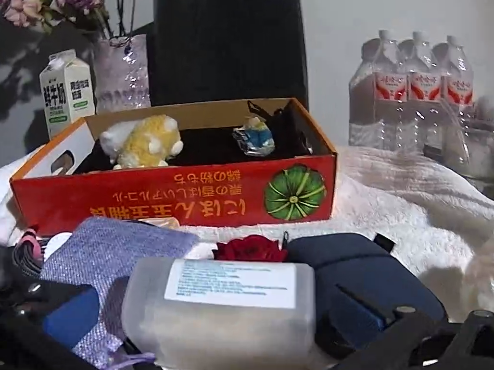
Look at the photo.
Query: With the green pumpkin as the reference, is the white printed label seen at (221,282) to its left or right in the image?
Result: left
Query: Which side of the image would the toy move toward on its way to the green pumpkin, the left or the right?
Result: right
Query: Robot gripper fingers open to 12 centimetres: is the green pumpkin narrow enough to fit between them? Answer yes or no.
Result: Yes
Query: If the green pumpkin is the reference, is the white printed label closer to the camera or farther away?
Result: closer
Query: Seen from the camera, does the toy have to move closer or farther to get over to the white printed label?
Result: closer
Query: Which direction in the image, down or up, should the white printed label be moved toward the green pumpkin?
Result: up
